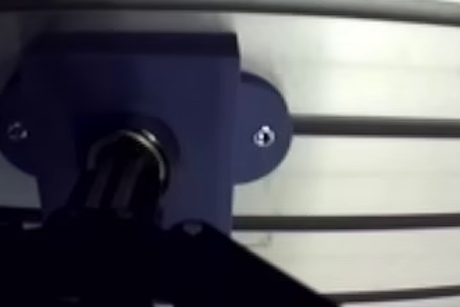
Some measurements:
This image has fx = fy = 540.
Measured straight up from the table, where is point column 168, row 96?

Roughly 2.4 cm

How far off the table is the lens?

Roughly 18.6 cm

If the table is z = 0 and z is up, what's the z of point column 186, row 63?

Roughly 2.5 cm

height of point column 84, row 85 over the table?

Roughly 2.4 cm

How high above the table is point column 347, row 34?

Roughly 0.0 cm

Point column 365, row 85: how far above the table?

Roughly 0.0 cm

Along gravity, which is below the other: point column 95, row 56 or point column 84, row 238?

Point column 95, row 56

